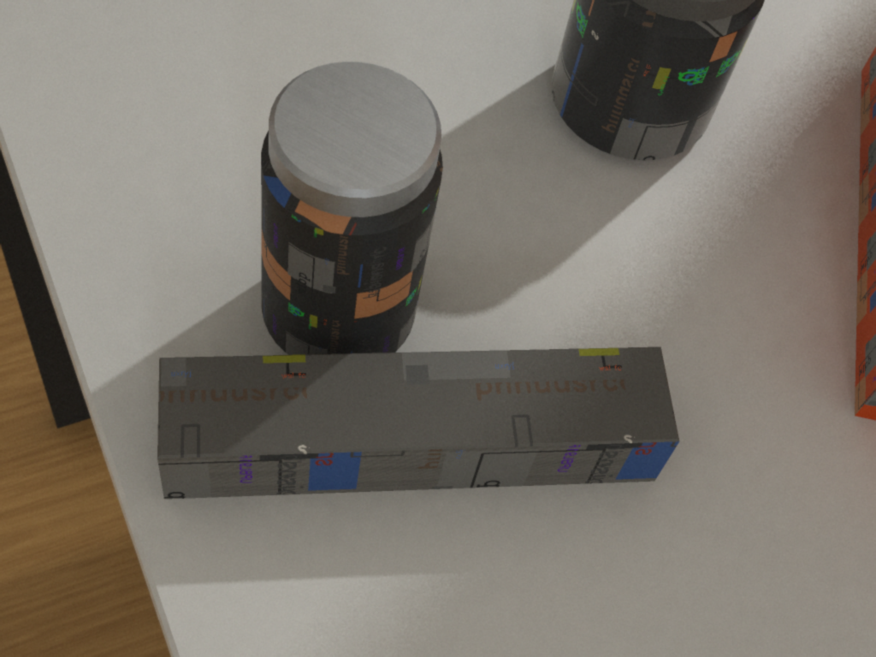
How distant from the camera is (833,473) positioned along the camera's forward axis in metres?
0.540

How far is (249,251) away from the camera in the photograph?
1.843 ft

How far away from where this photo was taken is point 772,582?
512 millimetres

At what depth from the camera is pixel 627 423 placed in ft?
1.629

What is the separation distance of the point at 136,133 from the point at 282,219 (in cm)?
16.1

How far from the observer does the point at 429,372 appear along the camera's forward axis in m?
0.498

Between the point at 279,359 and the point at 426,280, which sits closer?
the point at 279,359

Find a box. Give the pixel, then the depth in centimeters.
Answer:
[411, 421], 48.7 centimeters

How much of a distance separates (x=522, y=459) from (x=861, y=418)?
6.21 inches

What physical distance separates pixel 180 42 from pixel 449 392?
0.772 ft

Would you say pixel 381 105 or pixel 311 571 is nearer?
pixel 381 105

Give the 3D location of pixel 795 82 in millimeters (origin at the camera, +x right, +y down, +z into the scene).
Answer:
(176, -121, 648)

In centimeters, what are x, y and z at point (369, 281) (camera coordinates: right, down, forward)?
(-2.5, -1.7, 47.5)

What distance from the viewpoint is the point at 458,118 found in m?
0.612

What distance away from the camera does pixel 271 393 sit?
1.593 feet

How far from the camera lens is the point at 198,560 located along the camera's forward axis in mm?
490

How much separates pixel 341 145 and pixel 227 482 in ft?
0.453

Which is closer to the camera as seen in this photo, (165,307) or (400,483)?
(400,483)
